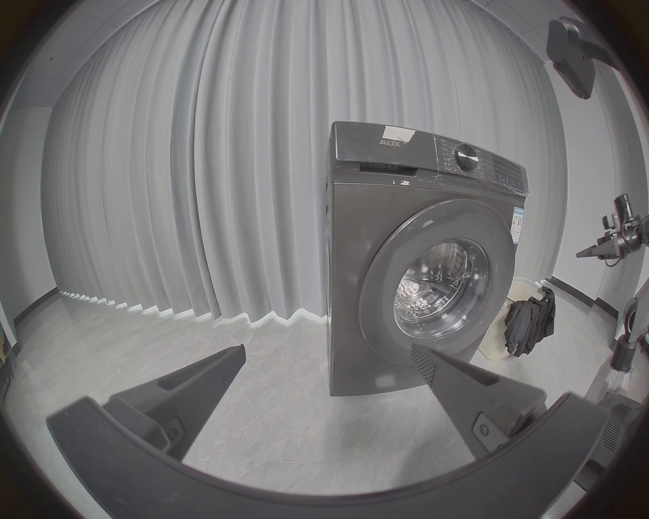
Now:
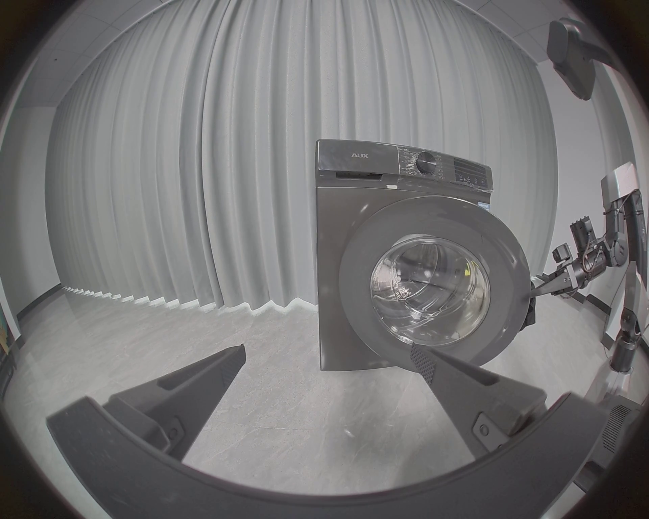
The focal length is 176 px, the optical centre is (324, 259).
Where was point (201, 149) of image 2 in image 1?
[194, 143]
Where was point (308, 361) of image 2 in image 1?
[315, 383]
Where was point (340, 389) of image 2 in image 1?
[352, 416]
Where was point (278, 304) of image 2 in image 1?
[280, 315]
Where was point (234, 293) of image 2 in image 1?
[232, 303]
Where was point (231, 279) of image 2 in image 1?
[228, 288]
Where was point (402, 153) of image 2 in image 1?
[440, 144]
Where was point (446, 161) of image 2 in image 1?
[485, 157]
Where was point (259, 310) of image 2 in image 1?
[259, 322]
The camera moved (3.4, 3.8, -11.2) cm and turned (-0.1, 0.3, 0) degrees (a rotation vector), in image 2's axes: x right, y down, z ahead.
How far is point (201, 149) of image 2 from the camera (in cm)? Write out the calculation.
In image 1: (194, 143)
Lens distortion: too large to triangulate
Depth by eye ~ 76.2 cm
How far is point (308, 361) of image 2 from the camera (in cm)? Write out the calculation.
In image 1: (315, 383)
Lens distortion: too large to triangulate
Depth by eye ~ 74.7 cm
